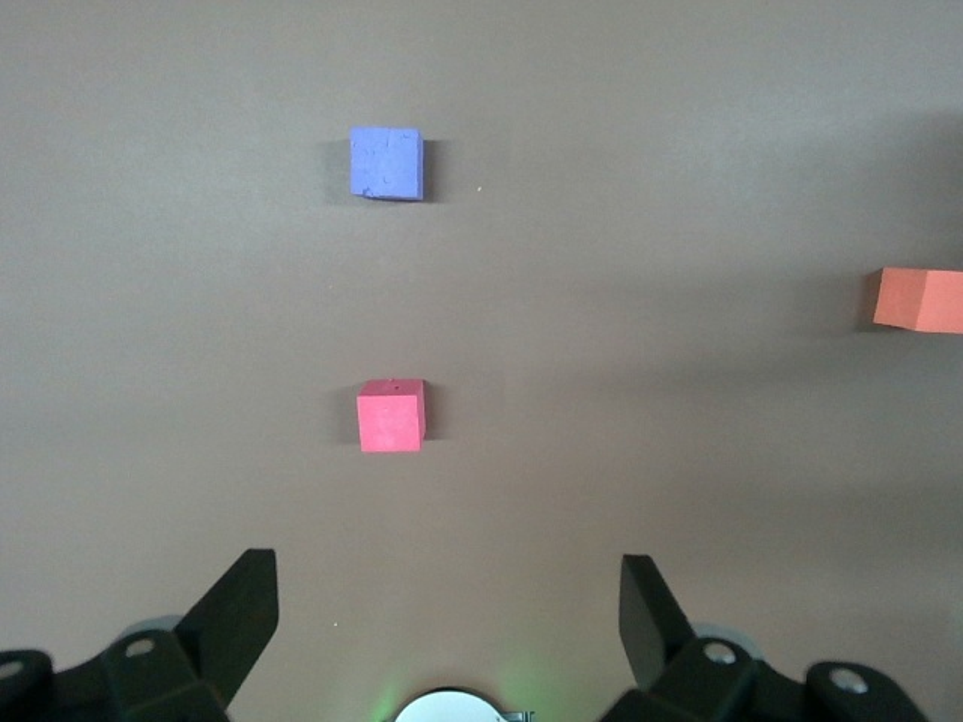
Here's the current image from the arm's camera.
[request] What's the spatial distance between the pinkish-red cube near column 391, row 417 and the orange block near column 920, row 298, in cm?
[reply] 52.8cm.
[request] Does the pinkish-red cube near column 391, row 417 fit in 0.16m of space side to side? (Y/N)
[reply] Y.
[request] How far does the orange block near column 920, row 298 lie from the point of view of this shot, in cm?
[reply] 56.0cm.
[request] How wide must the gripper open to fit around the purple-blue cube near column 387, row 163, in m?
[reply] 0.065m.
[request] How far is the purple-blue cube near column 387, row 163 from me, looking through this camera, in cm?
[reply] 52.5cm.
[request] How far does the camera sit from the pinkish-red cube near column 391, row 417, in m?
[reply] 0.581m.
